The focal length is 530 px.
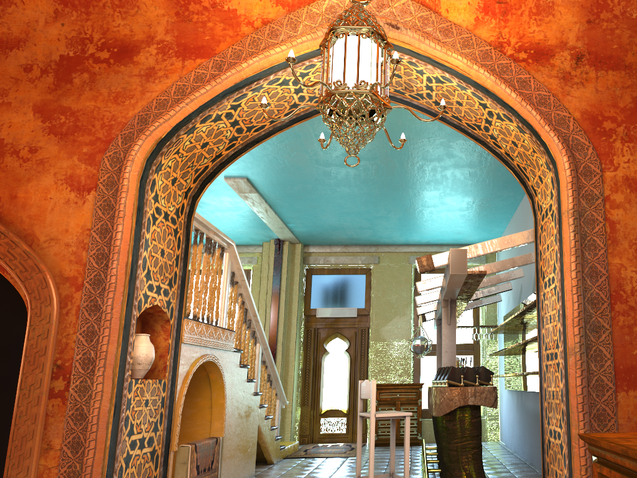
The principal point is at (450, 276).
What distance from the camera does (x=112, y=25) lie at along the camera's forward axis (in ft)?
15.1

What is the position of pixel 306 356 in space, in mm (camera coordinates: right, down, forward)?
(-3121, 1786, 11939)

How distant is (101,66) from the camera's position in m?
4.56

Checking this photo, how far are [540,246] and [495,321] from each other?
6907 mm

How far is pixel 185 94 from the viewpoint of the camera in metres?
4.54

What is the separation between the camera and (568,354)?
14.2ft

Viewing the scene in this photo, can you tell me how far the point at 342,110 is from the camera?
3.65 m

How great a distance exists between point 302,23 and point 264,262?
7.93m

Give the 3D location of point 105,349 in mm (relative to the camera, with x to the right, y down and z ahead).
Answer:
(-2588, 552, 4038)

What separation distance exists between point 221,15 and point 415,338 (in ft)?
18.5

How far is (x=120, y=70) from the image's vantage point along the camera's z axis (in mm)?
4568

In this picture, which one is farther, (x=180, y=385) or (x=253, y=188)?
(x=253, y=188)

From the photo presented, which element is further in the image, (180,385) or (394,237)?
(394,237)

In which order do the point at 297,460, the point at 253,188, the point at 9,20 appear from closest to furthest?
the point at 9,20
the point at 253,188
the point at 297,460

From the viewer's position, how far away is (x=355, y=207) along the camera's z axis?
31.7 feet

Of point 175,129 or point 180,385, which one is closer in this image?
point 175,129

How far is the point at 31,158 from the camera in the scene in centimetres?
438

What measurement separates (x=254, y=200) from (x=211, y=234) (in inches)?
122

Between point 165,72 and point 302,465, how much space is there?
6295 millimetres

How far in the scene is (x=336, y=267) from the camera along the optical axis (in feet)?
40.3

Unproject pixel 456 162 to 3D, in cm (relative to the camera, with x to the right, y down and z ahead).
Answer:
(13, -167, 777)

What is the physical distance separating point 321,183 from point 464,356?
17.9 feet

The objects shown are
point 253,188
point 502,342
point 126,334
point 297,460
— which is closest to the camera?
point 126,334
